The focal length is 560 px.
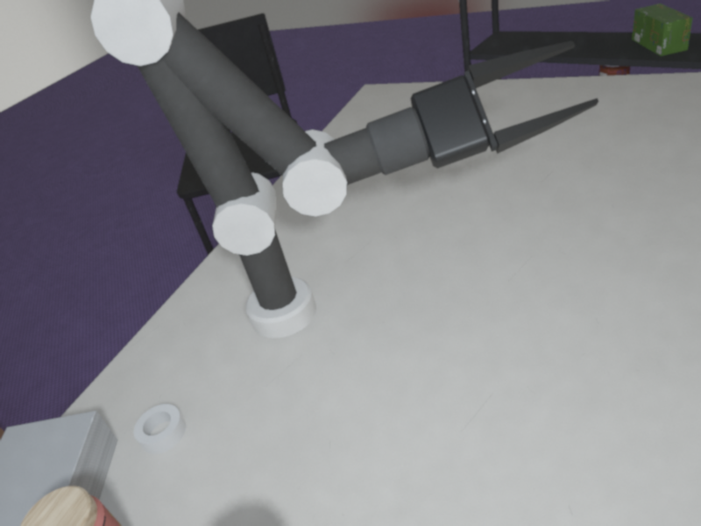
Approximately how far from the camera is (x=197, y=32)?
0.53 m

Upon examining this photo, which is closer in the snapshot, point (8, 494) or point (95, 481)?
point (8, 494)

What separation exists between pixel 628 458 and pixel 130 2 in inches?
23.18

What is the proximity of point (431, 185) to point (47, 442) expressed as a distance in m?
0.65

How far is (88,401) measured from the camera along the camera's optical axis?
27.46 inches

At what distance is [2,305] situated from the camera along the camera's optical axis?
2410 mm

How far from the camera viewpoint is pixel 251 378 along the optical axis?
0.67 meters

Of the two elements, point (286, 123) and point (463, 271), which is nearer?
point (286, 123)

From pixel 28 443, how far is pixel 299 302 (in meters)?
0.33

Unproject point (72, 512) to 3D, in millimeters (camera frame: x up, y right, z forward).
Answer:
(-198, -221, 447)

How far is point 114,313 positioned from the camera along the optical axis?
7.230 ft

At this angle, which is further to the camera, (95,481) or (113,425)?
(113,425)

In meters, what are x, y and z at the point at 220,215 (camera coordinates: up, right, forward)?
(0.052, -0.140, 0.607)

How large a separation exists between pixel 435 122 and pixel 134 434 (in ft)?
1.53

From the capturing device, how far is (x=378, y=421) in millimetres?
589

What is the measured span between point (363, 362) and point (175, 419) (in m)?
0.22

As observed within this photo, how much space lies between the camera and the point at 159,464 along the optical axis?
602mm

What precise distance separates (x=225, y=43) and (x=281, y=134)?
5.261 ft

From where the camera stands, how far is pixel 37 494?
1.755 feet

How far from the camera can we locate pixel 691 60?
1.26 metres

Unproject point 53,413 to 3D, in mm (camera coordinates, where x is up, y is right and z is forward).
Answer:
(-491, -969, 1839)

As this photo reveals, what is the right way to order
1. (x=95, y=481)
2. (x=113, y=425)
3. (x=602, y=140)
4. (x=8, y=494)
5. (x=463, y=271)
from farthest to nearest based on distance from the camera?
(x=602, y=140)
(x=463, y=271)
(x=113, y=425)
(x=95, y=481)
(x=8, y=494)

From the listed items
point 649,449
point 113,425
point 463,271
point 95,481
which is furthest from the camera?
point 463,271
